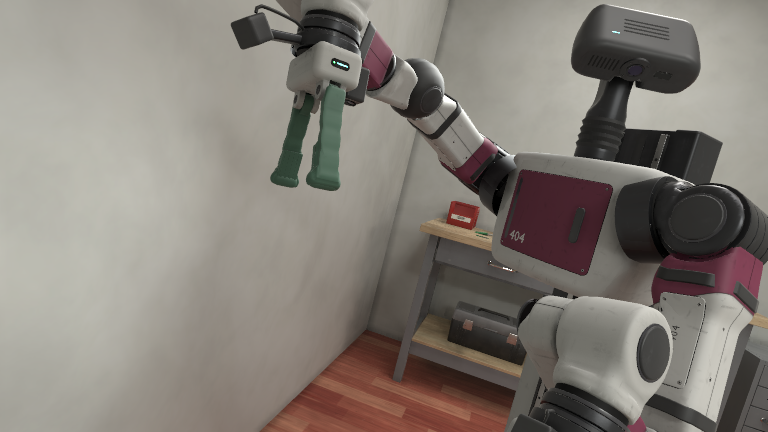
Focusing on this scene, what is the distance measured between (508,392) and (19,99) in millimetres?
2508

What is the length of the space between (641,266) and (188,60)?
832 millimetres

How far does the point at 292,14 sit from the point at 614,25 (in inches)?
18.29

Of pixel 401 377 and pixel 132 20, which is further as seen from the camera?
pixel 401 377

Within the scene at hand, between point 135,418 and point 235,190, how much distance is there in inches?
21.26

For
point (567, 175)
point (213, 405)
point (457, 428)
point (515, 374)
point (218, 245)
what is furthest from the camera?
point (515, 374)

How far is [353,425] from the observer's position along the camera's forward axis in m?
1.833

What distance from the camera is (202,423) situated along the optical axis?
1.244 meters

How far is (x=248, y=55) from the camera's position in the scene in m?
1.007

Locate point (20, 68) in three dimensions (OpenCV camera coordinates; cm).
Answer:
(-46.1, -18.7, 57.3)

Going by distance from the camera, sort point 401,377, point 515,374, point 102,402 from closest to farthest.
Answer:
point 102,402
point 515,374
point 401,377

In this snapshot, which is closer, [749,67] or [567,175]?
[567,175]

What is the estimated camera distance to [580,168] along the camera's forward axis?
2.228 feet

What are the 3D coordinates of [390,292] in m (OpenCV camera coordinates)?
(0.041, 0.483, 2.854)

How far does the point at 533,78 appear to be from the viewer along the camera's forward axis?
8.453ft

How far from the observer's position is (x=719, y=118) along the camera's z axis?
2.349 metres

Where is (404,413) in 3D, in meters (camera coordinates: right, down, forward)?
(0.091, 0.881, 2.019)

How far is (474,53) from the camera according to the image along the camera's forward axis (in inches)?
104.54

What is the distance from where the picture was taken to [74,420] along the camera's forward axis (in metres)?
0.810

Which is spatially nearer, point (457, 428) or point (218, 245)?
point (218, 245)

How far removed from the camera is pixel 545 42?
100.45 inches

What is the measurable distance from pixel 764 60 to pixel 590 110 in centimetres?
231.3

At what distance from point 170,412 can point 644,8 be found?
2808mm
